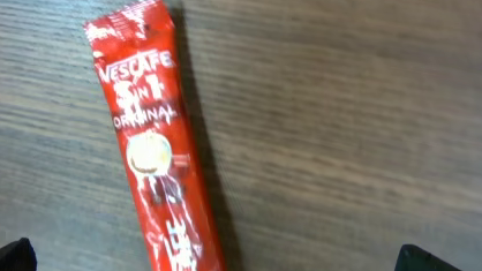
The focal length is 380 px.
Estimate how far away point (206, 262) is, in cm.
13.9
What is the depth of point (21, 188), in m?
0.16
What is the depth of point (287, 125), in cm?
13.6
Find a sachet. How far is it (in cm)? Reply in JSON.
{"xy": [163, 183], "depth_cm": 13.7}
